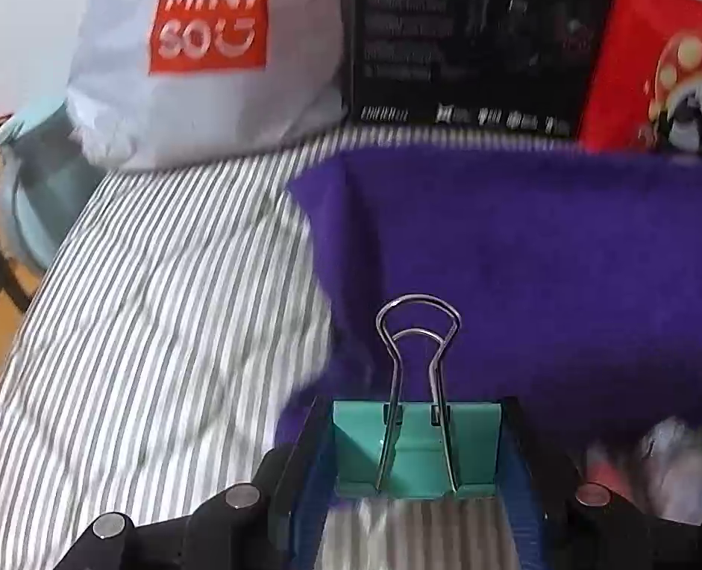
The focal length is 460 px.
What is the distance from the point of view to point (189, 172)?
1.206 feet

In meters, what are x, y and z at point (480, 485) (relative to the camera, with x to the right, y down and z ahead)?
(0.031, 0.051, 0.105)

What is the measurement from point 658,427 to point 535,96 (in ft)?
0.979

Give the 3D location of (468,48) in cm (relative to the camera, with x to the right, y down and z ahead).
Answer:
(9.0, -19.5, 33.1)

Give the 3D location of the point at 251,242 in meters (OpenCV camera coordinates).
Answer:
(-0.068, -0.028, 0.305)

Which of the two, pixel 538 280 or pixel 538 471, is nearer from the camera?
pixel 538 471

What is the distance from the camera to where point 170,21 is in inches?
10.28

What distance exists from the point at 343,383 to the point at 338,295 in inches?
1.94

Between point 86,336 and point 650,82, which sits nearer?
point 86,336

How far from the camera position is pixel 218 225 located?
0.319m

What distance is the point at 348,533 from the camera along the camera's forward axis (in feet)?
0.589

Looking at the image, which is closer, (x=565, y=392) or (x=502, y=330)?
(x=565, y=392)

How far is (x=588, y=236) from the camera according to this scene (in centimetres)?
29.0

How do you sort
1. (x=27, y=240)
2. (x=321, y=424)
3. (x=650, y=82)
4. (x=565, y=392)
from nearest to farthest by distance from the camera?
(x=321, y=424) < (x=565, y=392) < (x=650, y=82) < (x=27, y=240)

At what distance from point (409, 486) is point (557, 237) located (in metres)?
0.236

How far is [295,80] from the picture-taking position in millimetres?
327

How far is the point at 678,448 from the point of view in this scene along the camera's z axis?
0.525ft

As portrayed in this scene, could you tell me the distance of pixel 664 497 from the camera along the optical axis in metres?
0.151

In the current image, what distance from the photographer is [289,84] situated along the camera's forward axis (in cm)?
32.6

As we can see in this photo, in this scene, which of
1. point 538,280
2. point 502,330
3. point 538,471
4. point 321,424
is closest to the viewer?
point 538,471

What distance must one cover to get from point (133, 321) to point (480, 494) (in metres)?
0.235

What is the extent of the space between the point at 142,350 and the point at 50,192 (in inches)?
9.95

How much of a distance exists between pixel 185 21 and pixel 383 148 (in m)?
0.169
